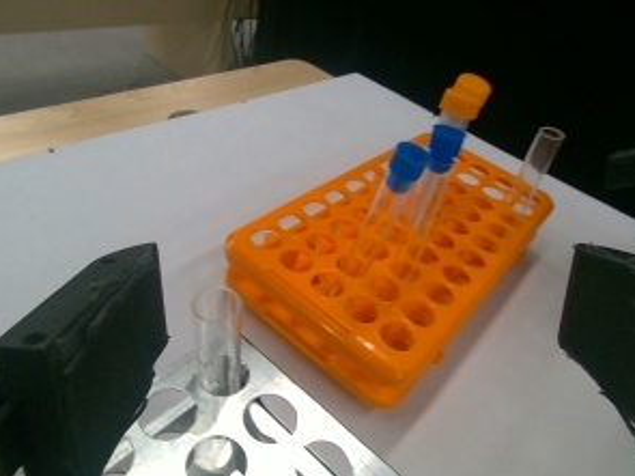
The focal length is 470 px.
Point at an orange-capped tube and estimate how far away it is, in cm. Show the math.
Pixel: (463, 100)
Edge pixels: (447, 93), (481, 110)
Span in pixels = √((481 - 447)² + (110 - 93)²) = 38 px
Actual span ≈ 2.1 cm
Distance from the camera = focal length · actual span / span in pixels = 470 · 2.1 / 38 = 26.0 cm
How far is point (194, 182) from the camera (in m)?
0.370
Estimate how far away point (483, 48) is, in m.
1.081
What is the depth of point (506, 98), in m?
1.077
